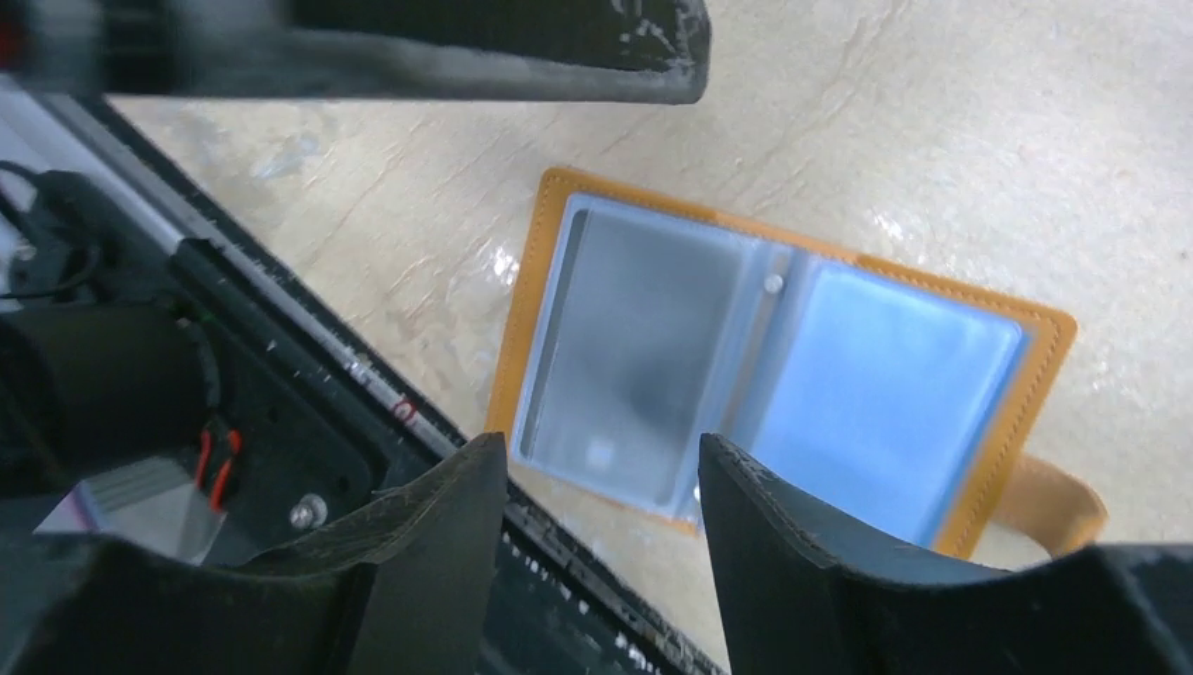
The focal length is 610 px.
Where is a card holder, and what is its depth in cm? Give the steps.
Pixel: (702, 322)
Endpoints: (510, 316), (1059, 470)
Size in pixels = √((1059 - 510)² + (470 - 316)²) = 570 px
Physical size ≈ 17.3 cm
Depth = focal length × physical size / size in pixels = 610 × 17.3 / 570 = 18.5 cm
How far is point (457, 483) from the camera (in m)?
0.104
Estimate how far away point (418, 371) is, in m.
0.232
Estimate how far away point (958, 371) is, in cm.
16.4
